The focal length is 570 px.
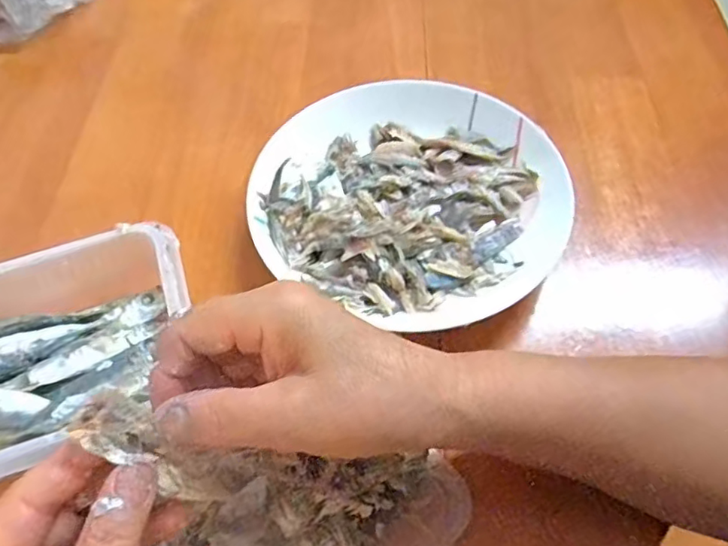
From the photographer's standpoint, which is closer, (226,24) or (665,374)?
(665,374)

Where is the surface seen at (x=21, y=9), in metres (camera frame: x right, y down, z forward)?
(-0.313, -0.241, 0.504)

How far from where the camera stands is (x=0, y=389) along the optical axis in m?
0.31

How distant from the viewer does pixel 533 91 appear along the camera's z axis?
456 mm

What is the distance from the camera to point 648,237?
15.12 inches

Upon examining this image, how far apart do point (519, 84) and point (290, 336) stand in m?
0.34

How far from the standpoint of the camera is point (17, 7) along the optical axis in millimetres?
501

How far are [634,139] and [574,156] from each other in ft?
0.16

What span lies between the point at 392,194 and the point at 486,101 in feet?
0.34

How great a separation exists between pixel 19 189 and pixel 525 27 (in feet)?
1.44

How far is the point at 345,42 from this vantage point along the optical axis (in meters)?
0.50

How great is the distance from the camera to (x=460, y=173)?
397 millimetres

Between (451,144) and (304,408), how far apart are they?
0.830 feet

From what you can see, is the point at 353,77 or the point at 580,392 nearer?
the point at 580,392

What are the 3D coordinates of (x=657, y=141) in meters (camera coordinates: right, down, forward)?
(0.213, -0.095, 0.421)

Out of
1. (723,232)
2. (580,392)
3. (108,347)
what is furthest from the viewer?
(723,232)

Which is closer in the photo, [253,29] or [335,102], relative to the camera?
[335,102]

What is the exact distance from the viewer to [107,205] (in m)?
0.41

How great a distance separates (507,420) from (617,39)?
394 millimetres

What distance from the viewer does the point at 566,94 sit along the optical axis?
45.2cm

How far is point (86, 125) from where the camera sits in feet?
1.52

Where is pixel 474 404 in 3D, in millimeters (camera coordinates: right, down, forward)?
(44, 53, 227)

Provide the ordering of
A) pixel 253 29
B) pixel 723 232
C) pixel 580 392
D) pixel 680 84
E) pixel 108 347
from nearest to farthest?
pixel 580 392
pixel 108 347
pixel 723 232
pixel 680 84
pixel 253 29
